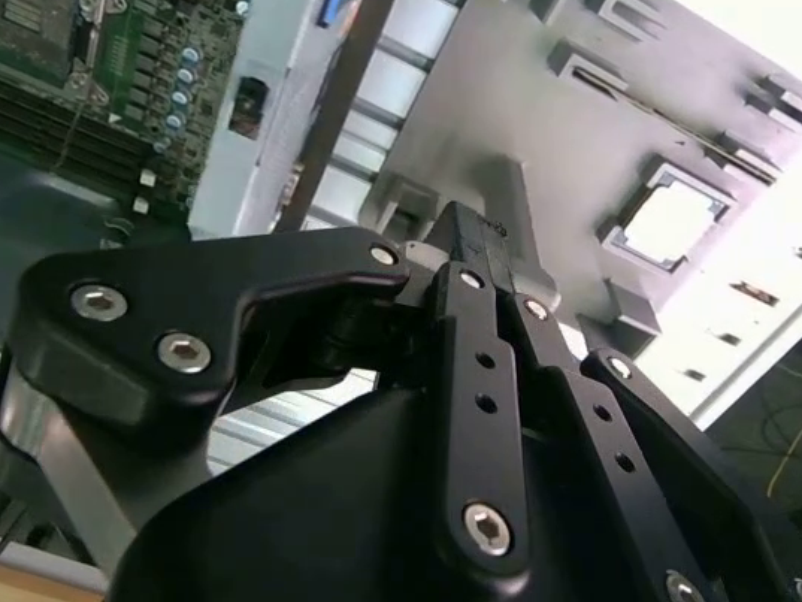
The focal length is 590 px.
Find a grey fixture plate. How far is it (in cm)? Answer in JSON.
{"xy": [492, 99], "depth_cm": 34.5}
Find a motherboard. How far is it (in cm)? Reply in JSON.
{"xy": [96, 23], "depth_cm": 31.6}
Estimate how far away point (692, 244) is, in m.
0.370
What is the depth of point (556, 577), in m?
0.070
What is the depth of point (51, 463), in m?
0.073
